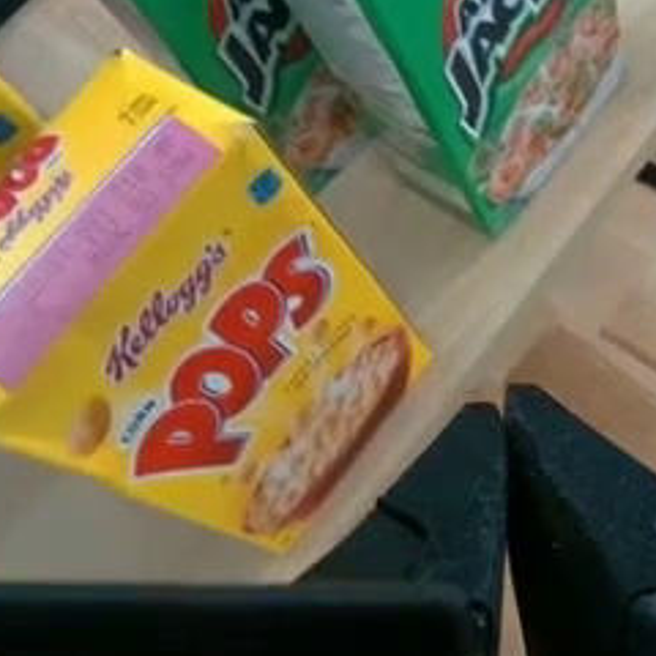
Query: Sliding the glossy yellow box at pixel (159,332) straight sideways out of the frame, which way is the longer trip, right or left?
Result: right
Query: If you swept your gaze across the photo from one side edge to the other, which edge, left or right, should you start from to reach the glossy yellow box at pixel (159,332) as early as possible?
Result: left
